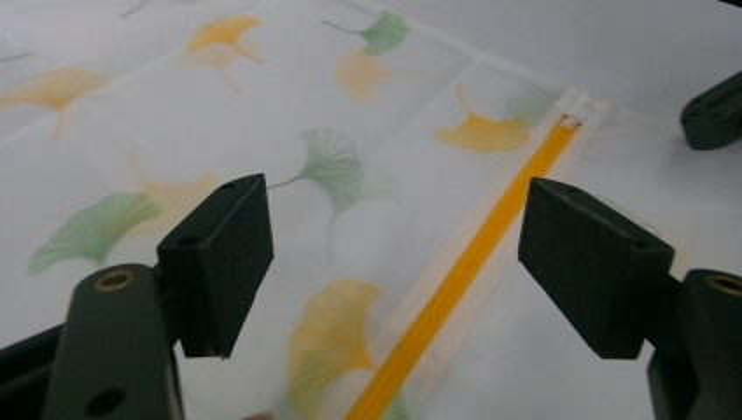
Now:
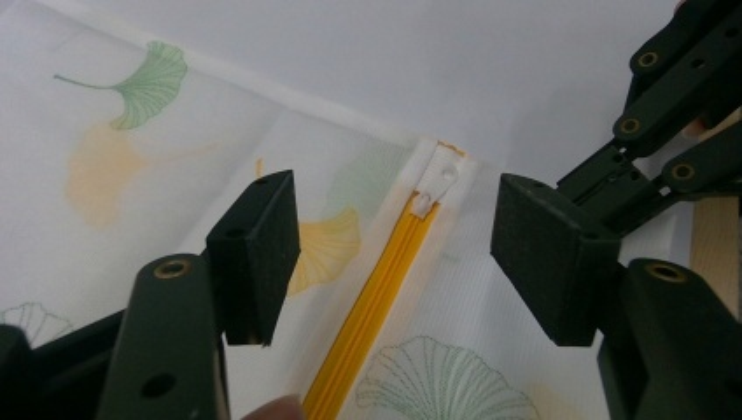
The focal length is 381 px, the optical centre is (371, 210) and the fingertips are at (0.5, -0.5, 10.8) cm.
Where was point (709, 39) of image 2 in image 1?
out of view
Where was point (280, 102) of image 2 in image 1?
[468, 57]
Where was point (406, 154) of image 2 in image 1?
[557, 95]
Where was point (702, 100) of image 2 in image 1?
out of view
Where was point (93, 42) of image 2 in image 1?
[343, 7]
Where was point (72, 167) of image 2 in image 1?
[340, 69]
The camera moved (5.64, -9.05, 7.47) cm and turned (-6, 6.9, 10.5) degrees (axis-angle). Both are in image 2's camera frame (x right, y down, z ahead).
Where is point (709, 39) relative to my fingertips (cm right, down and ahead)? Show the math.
Match in image 1: out of view, so can't triangulate
Depth ≈ 11.3 cm
Right of the camera = (x - centre x) * depth / focal length = (709 - 371) * 11.3 / 381 = 10.0 cm
Down from the camera = (y - centre y) * depth / focal length = (39 - 210) * 11.3 / 381 = -5.1 cm
From the fingertips = (right, down, depth) - fingertips = (10.0, -5.1, 11.3) - (0.5, -0.5, 10.8) = (9.5, -4.6, 0.5) cm
Is that point where the fingertips would close? no
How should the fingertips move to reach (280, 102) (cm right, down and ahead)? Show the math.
Match in image 1: (468, 57)
Lens distortion: small
With the camera's turn undone = (468, 57) rotated by (6, -6.9, -10.5) degrees = (390, 0)
Disparity in x = 390 - 280 = 110 px
Pixels from centre = 390 - 371 = 19 px
Depth = (focal length * move right - pixels from centre * move ahead) / disparity = (381 * 5.64 - 19 * 7.47) / 110 = (2148.84 - 141.93) / 110 = 2006.91 / 110 = 18.2 cm
Right of the camera = (x - centre x) * depth / focal length = (280 - 371) * 18.2 / 381 = -4.3 cm
Down from the camera = (y - centre y) * depth / focal length = (102 - 210) * 18.2 / 381 = -5.2 cm
From the fingertips = (right, down, depth) - fingertips = (-4.3, -5.2, 18.2) - (0.5, -0.5, 10.8) = (-4.8, -4.7, 7.4) cm
Is that point where the fingertips would close? no
